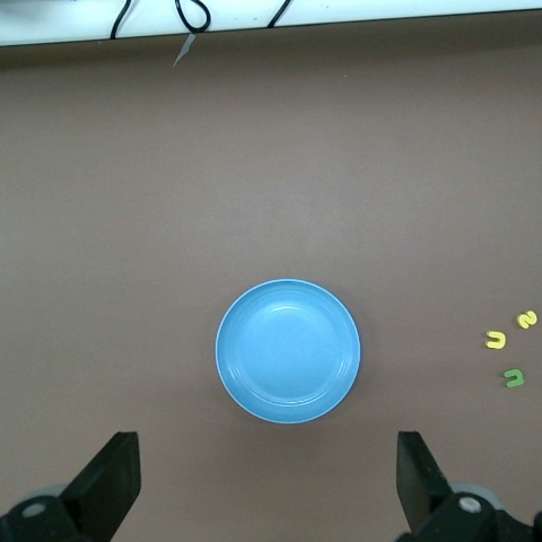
<question>Quick check: the blue plate near (287, 341) wider than 40 cm?</question>
<answer>no</answer>
